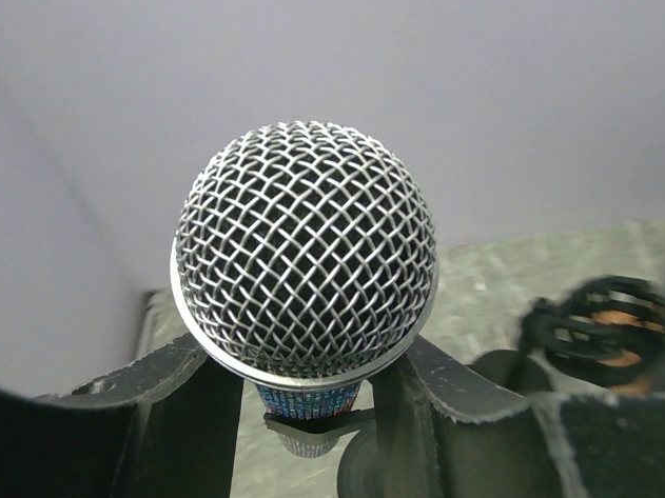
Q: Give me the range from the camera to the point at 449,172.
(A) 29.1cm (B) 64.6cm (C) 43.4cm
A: (B)
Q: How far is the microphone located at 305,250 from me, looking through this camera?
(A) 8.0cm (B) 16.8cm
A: (A)
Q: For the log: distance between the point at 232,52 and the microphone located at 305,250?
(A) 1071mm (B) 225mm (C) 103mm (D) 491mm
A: (D)
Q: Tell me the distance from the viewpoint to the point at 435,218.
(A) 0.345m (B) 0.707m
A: (B)
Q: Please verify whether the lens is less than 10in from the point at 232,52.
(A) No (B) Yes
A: (A)
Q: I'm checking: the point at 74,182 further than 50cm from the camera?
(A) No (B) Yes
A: (B)
